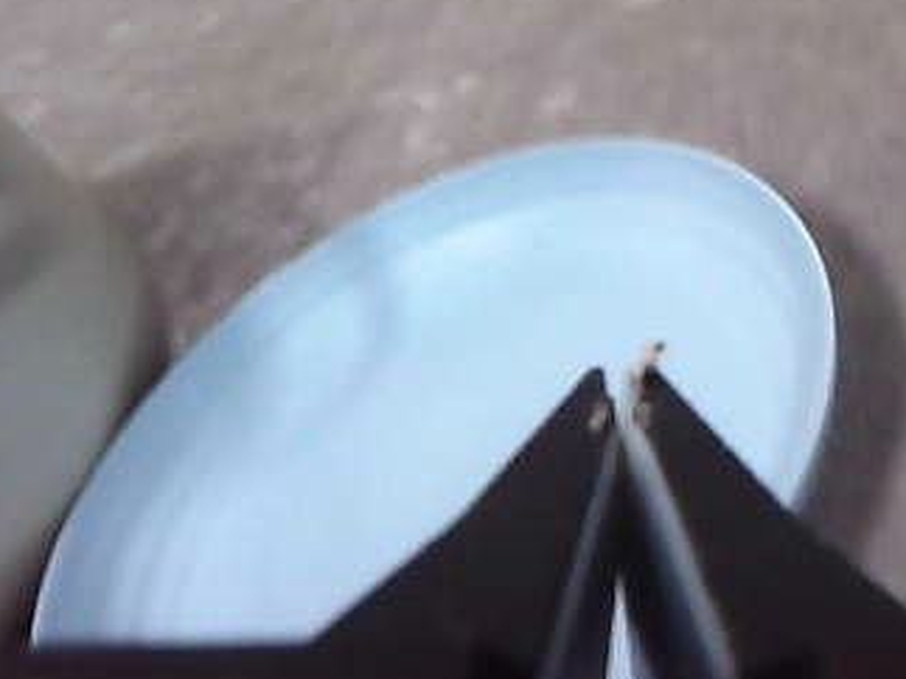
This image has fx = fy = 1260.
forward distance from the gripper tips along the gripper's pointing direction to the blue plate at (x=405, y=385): 18.4 cm.
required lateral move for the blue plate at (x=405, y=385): Left.
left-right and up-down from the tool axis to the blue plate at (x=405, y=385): Left 5.9 cm, down 11.1 cm.
